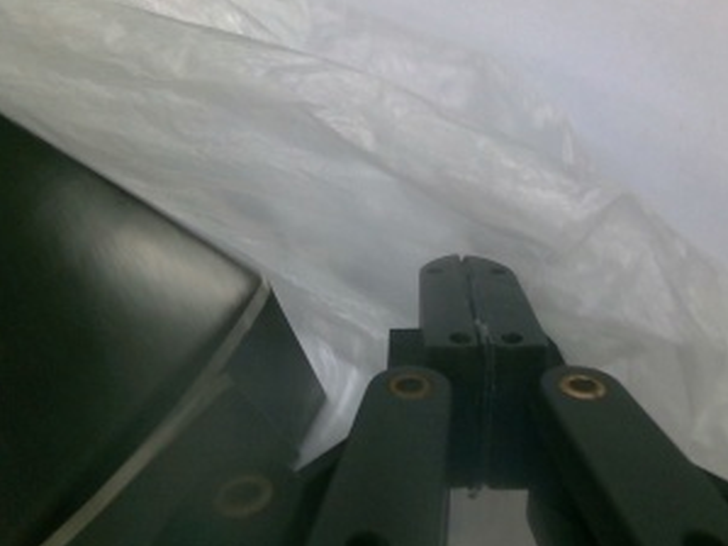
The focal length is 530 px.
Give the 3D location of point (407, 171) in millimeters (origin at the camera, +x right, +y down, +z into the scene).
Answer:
(15, -34, 178)

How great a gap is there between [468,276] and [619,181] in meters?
0.085

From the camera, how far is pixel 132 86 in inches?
8.42

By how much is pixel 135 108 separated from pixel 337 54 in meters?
0.080

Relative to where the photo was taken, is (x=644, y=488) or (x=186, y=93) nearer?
(x=644, y=488)

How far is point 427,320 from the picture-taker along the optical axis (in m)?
0.087

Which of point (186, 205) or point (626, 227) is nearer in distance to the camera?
point (626, 227)

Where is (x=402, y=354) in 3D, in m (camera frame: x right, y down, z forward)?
(0.007, 0.013, 0.086)

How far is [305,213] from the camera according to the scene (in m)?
0.185

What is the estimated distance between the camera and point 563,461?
2.40 inches

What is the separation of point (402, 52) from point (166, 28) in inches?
3.83

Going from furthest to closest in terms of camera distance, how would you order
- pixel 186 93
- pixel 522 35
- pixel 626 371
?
pixel 186 93 > pixel 522 35 > pixel 626 371

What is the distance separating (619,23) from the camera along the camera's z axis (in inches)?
7.29

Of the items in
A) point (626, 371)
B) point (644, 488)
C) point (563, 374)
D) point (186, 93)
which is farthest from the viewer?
point (186, 93)

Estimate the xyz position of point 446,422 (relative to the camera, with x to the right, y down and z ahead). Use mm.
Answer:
(10, 18, 63)

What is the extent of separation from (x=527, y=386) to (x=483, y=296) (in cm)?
2.1

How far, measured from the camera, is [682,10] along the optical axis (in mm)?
185

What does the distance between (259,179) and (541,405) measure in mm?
148

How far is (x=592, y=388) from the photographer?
0.230ft

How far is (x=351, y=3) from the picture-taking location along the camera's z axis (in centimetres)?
20.6

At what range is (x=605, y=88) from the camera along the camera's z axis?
175mm

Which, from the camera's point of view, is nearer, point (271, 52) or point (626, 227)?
point (626, 227)

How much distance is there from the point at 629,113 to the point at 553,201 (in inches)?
1.61
